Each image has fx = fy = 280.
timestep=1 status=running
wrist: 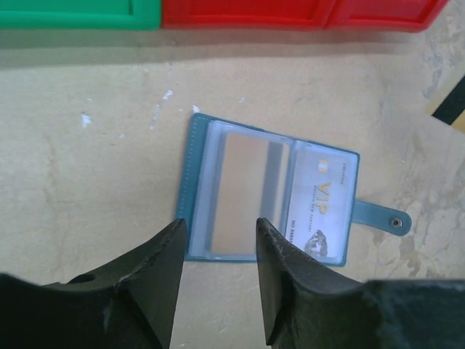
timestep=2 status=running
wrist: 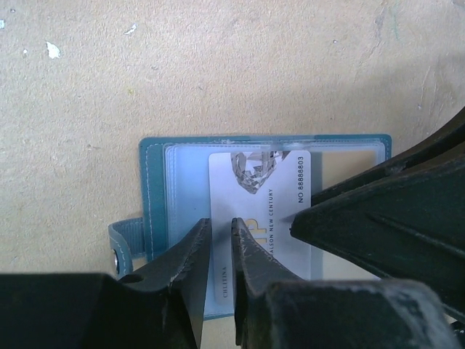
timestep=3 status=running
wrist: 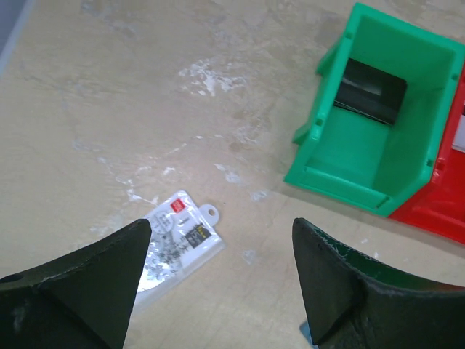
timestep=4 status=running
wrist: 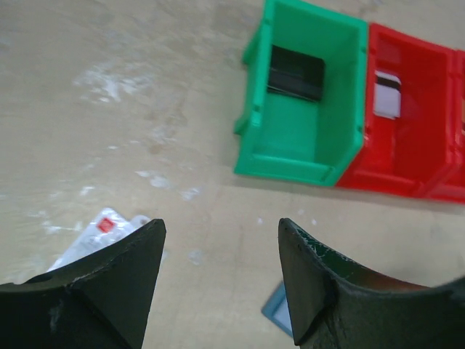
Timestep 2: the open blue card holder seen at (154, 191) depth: 143 millimetres.
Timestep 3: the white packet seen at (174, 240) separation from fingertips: 181 millimetres.
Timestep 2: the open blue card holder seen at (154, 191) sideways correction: Left by 33 millimetres.
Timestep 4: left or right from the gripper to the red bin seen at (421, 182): Right.
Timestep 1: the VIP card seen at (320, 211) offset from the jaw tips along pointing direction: 56 millimetres.
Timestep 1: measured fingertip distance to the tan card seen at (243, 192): 66 millimetres.
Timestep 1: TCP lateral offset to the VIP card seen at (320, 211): Right by 79 millimetres.
